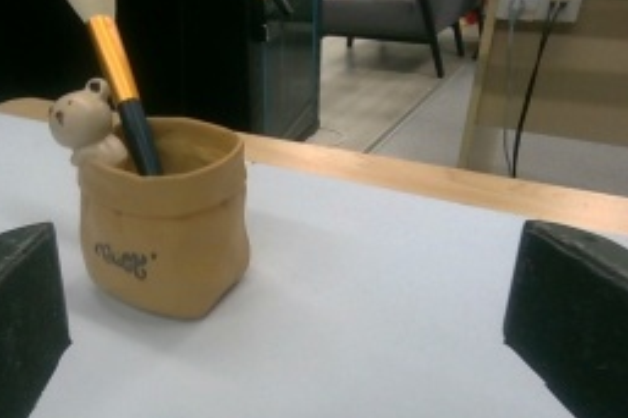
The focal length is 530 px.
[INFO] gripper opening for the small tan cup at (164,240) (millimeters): 77
